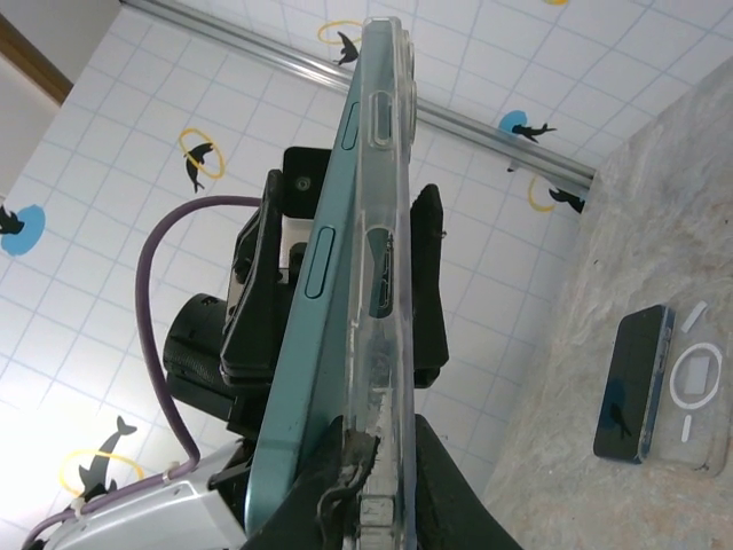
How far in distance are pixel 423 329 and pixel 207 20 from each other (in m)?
0.880

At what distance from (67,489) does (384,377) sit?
0.871m

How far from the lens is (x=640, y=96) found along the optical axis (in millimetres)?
614

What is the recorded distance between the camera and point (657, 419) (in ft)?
1.214

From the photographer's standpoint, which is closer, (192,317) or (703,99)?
(192,317)

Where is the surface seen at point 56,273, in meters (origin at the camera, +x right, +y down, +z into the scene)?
(-0.546, -0.004, 0.771)

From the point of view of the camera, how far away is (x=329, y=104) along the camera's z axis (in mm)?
838

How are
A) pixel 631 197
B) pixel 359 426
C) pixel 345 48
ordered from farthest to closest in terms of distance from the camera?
pixel 345 48
pixel 631 197
pixel 359 426

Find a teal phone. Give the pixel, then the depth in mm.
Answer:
(325, 298), 97 mm

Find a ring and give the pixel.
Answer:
[699,395]

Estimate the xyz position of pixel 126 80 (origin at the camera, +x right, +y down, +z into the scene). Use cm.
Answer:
(-45.5, -36.3, 82.6)

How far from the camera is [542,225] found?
0.815 metres

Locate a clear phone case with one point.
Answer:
(389, 173)

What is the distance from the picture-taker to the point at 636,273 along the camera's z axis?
1.645ft

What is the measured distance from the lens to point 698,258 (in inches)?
16.00

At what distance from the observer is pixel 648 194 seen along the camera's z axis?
0.548m

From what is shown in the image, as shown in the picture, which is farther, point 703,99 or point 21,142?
point 21,142

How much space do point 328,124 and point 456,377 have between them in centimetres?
51.1

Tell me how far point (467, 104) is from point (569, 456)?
58.6cm

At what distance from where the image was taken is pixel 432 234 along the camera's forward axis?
0.159m
